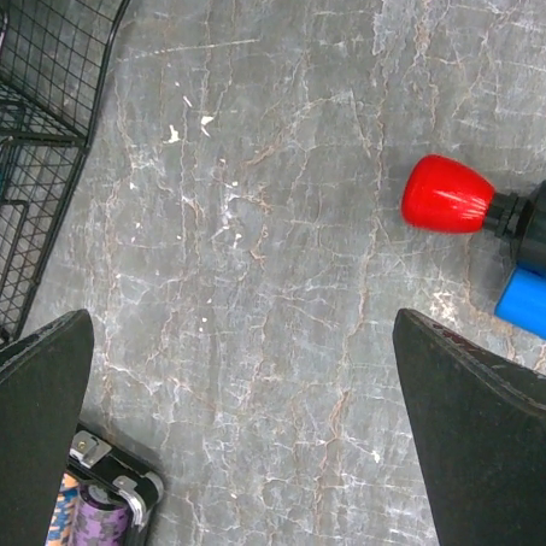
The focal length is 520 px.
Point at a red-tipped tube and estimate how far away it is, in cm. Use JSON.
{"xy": [448, 195], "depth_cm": 23.3}
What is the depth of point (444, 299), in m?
0.27
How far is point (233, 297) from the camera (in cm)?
32.5
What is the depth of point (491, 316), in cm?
26.2
